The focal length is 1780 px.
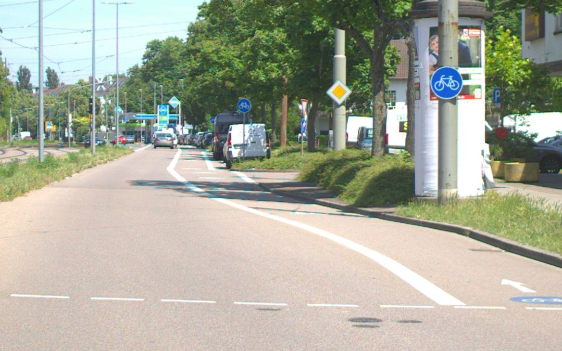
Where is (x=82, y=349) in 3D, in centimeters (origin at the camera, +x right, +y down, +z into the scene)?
(-144, 126, 1292)

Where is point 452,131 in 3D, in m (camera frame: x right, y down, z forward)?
(3.37, -0.86, 35.17)

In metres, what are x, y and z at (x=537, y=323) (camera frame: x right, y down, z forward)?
(2.22, 1.28, 15.52)

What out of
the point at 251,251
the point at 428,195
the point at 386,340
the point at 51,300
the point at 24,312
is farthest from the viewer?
the point at 428,195

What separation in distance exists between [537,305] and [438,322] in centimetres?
198

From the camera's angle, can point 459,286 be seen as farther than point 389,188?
No

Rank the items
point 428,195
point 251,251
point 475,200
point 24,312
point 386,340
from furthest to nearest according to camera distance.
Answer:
point 428,195 → point 475,200 → point 251,251 → point 24,312 → point 386,340

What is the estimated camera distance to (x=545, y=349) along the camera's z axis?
13725 mm

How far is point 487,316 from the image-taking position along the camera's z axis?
1602cm

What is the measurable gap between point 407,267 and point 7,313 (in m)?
7.14

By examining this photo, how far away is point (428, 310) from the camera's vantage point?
1647 cm

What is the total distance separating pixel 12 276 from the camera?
60.6ft

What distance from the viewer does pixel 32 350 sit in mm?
12761

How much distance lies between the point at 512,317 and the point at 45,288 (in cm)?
462

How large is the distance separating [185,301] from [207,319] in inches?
56.2

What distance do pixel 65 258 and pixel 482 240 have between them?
8.55 m

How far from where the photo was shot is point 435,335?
14444mm

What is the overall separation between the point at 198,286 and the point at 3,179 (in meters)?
20.9

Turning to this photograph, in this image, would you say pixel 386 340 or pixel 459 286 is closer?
pixel 386 340

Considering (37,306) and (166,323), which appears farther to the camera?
(37,306)

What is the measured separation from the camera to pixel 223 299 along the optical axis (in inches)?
671

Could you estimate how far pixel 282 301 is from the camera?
17.1 metres

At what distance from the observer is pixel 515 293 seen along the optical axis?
724 inches
